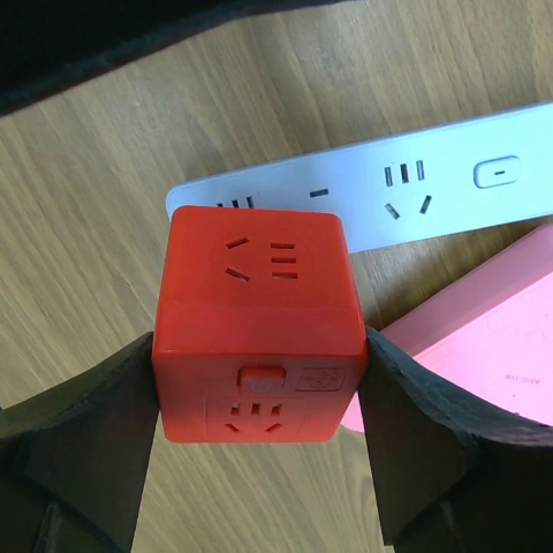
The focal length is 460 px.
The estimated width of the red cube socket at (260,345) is 5.7 cm.
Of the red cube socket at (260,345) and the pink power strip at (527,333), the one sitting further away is the pink power strip.
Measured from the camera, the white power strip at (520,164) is 17.6 cm away.
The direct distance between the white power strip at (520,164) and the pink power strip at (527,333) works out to 6.8 cm.
